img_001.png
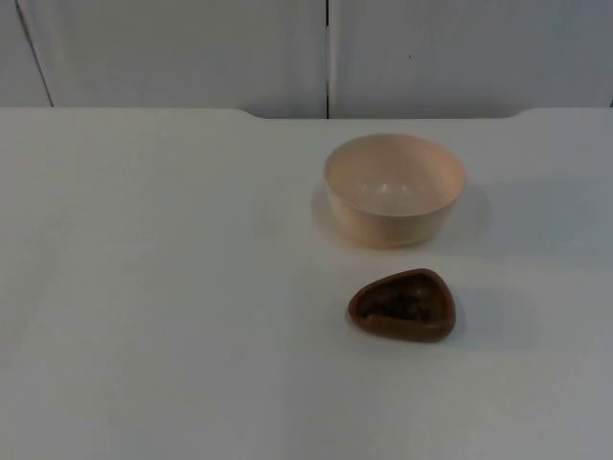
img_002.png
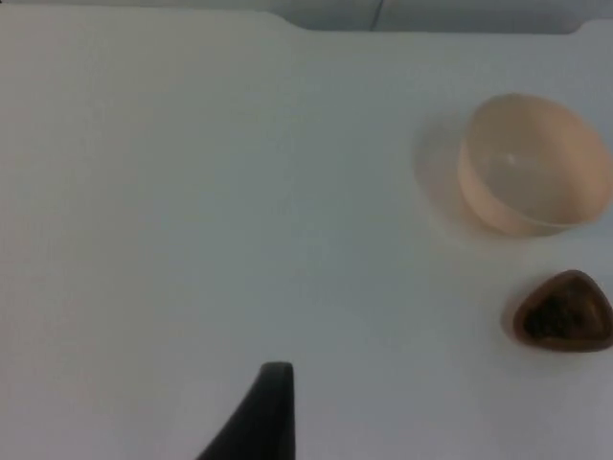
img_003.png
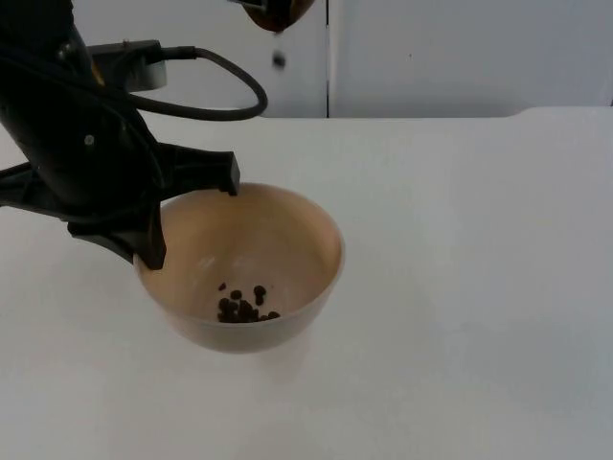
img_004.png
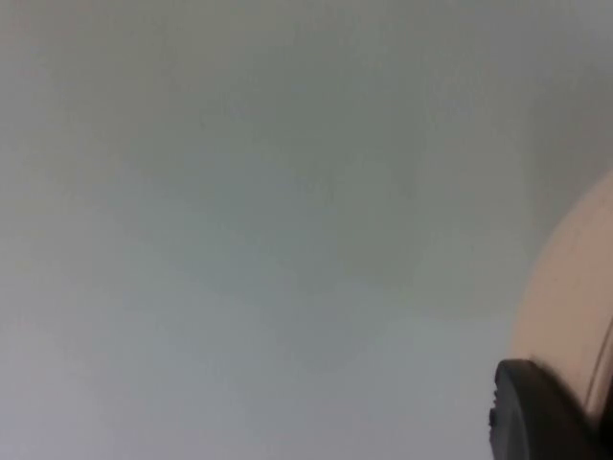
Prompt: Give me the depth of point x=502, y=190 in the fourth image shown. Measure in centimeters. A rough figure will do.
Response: That's 24 cm.

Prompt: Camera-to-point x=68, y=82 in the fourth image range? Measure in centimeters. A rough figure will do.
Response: Close to 22 cm.

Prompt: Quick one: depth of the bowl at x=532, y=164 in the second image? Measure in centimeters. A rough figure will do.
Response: Roughly 59 cm.

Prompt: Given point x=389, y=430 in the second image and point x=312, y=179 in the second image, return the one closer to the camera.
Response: Point x=389, y=430 in the second image, by the look of it.

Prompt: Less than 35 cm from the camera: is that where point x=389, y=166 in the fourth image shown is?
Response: Yes.

